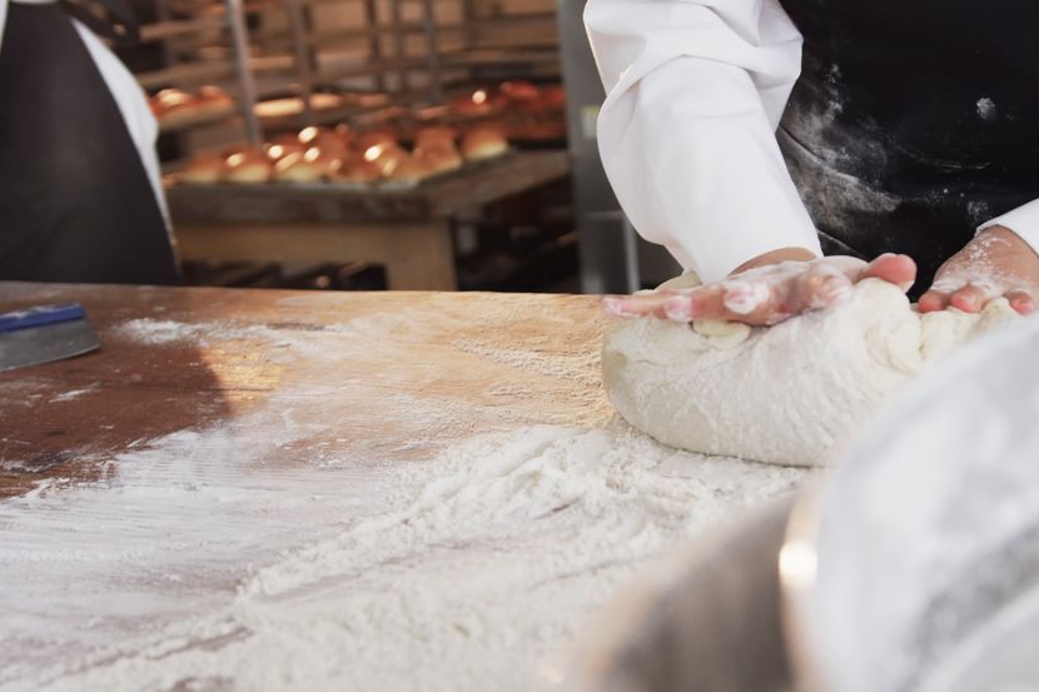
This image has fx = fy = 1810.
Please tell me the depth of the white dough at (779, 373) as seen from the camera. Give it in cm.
105.6 cm
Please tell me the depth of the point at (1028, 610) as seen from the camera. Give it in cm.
61.6 cm
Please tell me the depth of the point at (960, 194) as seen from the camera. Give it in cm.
132.5 cm
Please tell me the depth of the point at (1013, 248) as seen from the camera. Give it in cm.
116.4 cm
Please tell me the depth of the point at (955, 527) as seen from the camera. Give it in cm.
60.6 cm
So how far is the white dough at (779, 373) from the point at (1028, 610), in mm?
449 mm
